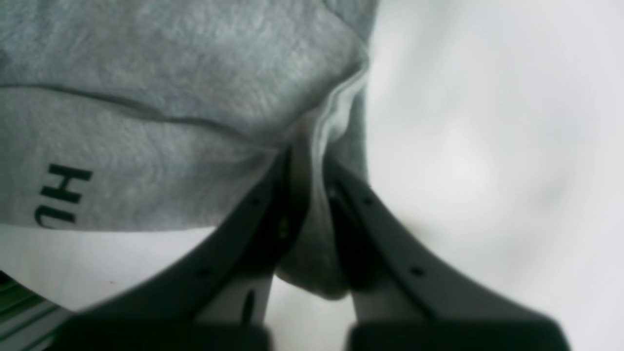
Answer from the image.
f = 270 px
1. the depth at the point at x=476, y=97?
126 mm
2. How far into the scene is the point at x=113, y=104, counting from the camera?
137 mm
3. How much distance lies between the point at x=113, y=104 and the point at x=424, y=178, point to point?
163 mm
